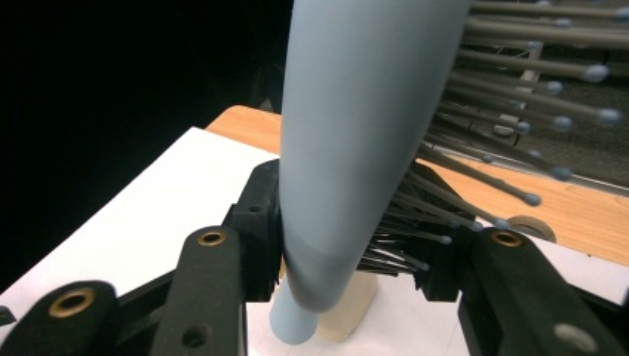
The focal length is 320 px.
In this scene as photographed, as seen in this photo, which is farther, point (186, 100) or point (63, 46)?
point (186, 100)

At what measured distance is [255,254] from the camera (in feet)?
0.254

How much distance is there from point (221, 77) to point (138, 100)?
1.382 feet

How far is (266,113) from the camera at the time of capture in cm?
60.9

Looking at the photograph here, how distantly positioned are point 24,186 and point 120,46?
51.8 centimetres

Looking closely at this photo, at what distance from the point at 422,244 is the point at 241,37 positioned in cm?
160.0

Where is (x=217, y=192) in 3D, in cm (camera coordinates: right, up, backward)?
(-14.0, -2.1, -46.8)

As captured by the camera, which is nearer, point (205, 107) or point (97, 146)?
point (97, 146)

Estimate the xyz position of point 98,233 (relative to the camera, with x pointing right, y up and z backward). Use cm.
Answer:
(-31.7, -8.2, -47.2)

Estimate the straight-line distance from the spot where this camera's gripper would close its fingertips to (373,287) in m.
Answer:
0.206

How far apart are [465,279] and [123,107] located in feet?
4.208

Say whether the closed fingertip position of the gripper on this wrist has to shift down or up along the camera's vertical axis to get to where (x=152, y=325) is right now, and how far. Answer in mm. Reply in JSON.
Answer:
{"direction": "down", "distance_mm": 22}

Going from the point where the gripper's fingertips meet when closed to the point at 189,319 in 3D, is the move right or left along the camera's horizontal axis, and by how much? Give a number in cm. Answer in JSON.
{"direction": "left", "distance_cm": 2.9}

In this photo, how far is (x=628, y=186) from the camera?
1.045 metres

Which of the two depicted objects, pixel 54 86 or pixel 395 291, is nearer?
pixel 395 291

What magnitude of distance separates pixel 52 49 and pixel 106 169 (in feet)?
1.302

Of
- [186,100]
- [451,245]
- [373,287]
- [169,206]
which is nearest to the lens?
[451,245]

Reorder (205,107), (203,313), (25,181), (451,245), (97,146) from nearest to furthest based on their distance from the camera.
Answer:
(203,313) → (451,245) → (25,181) → (97,146) → (205,107)

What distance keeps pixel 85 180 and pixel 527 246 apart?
128.1 centimetres

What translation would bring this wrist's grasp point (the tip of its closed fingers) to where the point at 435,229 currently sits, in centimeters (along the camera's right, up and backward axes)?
(2.2, -0.6, 3.2)

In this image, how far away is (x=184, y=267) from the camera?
6.3 centimetres

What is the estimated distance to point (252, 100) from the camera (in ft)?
5.354

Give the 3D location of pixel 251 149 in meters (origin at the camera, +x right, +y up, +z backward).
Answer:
(-0.100, 0.046, -0.516)

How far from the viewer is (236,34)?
4.812 feet

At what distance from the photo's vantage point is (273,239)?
0.267ft

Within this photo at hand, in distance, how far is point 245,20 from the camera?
1450mm

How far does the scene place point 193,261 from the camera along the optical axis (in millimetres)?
64
